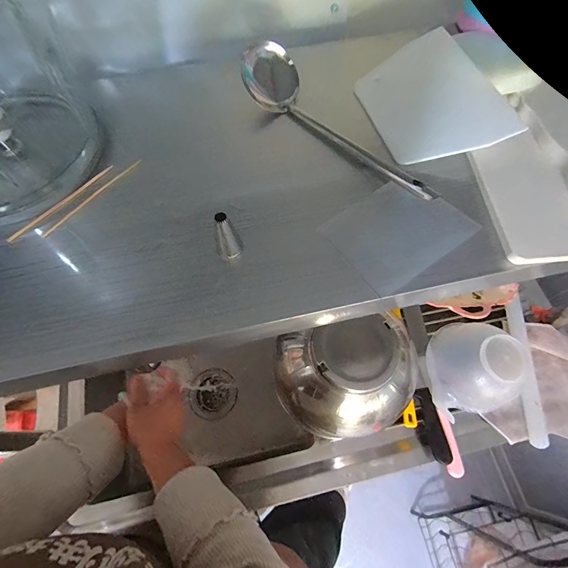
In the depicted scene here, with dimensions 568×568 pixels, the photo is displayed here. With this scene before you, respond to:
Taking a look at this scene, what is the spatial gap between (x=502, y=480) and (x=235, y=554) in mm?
1172

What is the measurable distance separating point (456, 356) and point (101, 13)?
0.65 meters

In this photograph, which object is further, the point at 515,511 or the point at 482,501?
the point at 482,501

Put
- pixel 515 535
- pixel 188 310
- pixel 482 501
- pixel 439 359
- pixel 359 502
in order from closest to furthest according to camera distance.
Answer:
pixel 188 310, pixel 439 359, pixel 515 535, pixel 482 501, pixel 359 502

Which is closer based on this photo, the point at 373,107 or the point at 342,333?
the point at 373,107

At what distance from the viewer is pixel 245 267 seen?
232 mm

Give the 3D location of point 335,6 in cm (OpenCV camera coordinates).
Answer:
(5.5, -29.6, 34.9)

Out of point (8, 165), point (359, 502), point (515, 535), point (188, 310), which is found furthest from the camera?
point (359, 502)

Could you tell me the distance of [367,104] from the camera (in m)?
0.29

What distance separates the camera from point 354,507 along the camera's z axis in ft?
3.94

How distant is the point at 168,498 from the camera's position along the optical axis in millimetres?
402

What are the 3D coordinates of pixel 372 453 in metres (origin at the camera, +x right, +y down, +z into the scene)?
(0.154, 0.294, 0.568)

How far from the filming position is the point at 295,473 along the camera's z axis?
548mm

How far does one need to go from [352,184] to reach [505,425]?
1.796 feet

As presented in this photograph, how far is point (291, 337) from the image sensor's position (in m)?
0.50

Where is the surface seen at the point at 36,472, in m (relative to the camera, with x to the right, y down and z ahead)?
(-0.285, 0.217, 0.379)

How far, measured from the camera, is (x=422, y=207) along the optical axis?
0.25 metres

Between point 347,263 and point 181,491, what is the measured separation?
369mm

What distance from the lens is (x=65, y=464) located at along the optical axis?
397 millimetres

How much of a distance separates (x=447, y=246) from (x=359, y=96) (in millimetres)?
164

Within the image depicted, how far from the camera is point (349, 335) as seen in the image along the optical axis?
1.403 feet

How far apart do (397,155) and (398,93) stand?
0.207 ft

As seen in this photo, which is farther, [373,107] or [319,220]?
[373,107]
